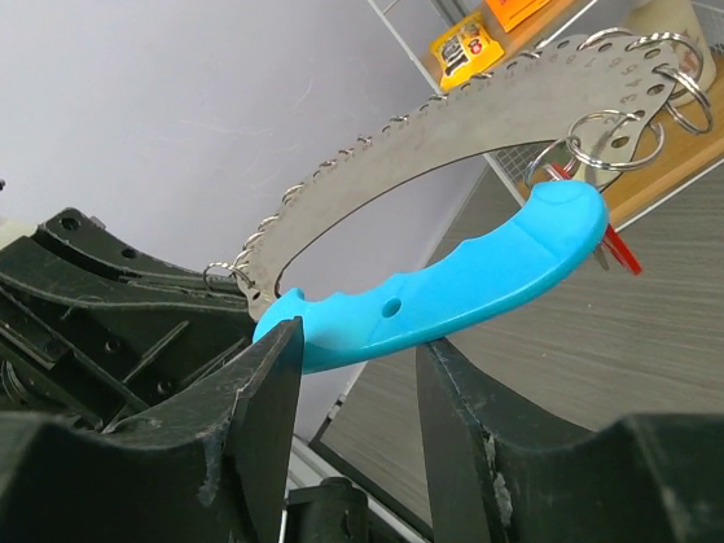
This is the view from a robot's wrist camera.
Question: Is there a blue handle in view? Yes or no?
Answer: Yes.

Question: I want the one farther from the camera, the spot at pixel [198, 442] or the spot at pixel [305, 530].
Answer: The spot at pixel [305, 530].

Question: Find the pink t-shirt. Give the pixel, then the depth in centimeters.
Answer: No pink t-shirt in this image.

